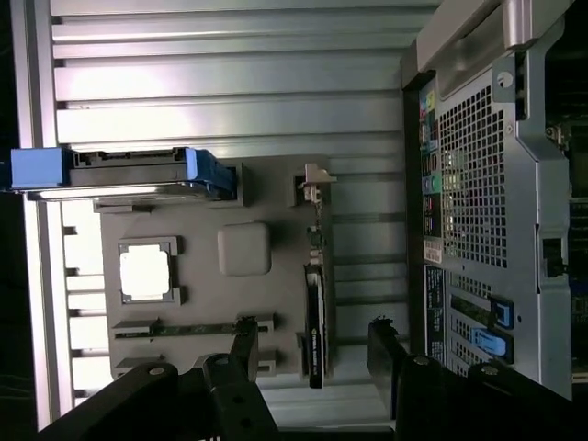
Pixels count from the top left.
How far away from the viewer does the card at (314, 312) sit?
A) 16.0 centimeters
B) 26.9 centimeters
B
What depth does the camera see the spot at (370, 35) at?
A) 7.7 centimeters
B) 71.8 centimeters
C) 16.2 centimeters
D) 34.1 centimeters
D
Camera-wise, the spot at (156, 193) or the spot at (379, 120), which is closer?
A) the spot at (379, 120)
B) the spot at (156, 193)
B
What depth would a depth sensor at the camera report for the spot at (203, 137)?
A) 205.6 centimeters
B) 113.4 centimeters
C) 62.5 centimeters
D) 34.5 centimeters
D
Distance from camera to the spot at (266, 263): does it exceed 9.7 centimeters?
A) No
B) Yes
B
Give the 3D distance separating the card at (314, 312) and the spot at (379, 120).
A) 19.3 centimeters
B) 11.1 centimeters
A
